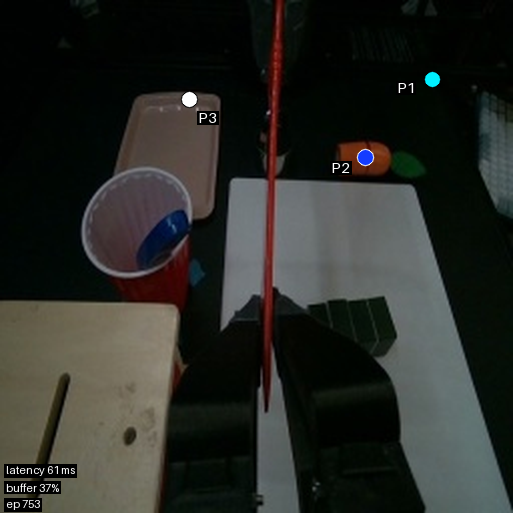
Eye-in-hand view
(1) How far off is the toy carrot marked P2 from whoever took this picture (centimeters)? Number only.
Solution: 45.7
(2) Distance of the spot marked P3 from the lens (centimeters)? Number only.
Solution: 54.7
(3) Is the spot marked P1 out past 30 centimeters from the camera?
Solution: yes
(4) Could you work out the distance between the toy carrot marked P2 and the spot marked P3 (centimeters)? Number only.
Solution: 31.2
